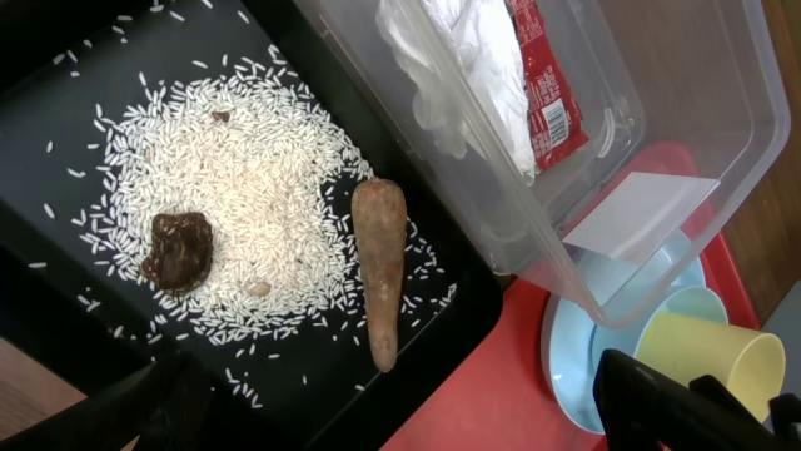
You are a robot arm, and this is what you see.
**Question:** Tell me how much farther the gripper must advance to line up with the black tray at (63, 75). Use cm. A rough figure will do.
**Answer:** 13

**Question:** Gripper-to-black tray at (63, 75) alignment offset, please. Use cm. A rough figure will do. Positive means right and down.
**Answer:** [-16, -5]

